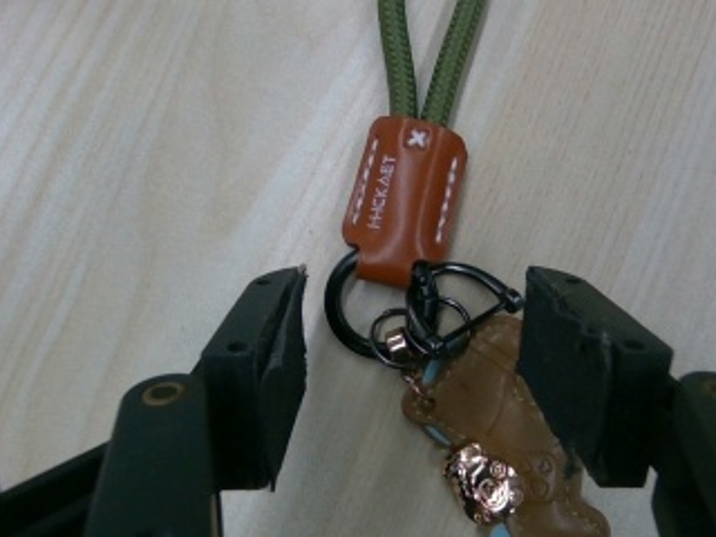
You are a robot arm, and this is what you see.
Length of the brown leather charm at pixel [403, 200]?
Probably 3.8 cm.
